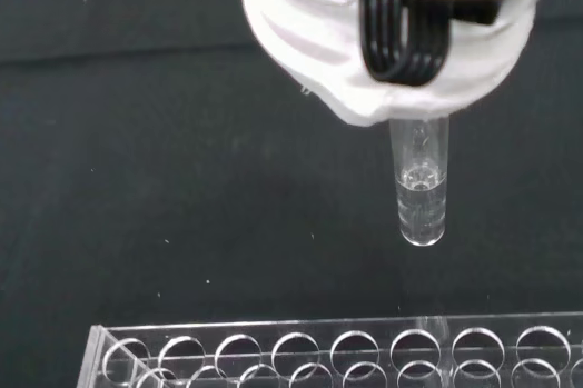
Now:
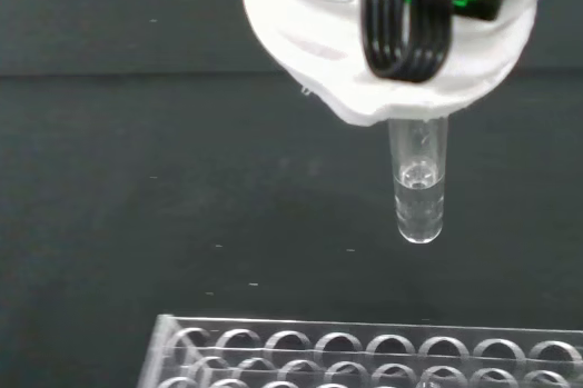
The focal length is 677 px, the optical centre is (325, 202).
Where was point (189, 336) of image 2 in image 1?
[128, 347]
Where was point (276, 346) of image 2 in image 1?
[228, 351]
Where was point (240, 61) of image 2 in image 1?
[187, 35]
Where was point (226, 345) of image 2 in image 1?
[172, 354]
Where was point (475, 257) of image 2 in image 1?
[451, 235]
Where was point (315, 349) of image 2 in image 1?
[273, 352]
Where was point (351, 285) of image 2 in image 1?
[315, 275]
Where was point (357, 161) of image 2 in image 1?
[318, 137]
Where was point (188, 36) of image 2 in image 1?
[129, 10]
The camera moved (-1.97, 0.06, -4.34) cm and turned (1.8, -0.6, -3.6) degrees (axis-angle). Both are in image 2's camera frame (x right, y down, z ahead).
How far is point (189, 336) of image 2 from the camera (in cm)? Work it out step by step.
In image 1: (128, 347)
Lens distortion: small
With the camera's turn undone = (128, 347) rotated by (-1.8, 0.6, 3.6) degrees = (125, 356)
Parallax in x = 125 - 189 = -64 px
Pixels from centre = 125 - 325 = -200 px
Depth = (focal length * move right - pixels from centre * move ahead) / parallax = (677 * (-1.97) - (-200) * (-4.34)) / (-64) = (-1333.69 - 868) / (-64) = -2201.69 / (-64) = 34.4 cm
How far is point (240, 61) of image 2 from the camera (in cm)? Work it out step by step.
In image 1: (187, 35)
Lens distortion: small
With the camera's turn undone = (187, 35) rotated by (-1.8, 0.6, 3.6) degrees = (205, 50)
Parallax in x = 205 - 240 = -35 px
Pixels from centre = 205 - 325 = -120 px
Depth = (focal length * move right - pixels from centre * move ahead) / parallax = (677 * (-1.97) - (-120) * (-4.34)) / (-35) = (-1333.69 - 520.8) / (-35) = -1854.49 / (-35) = 53.0 cm
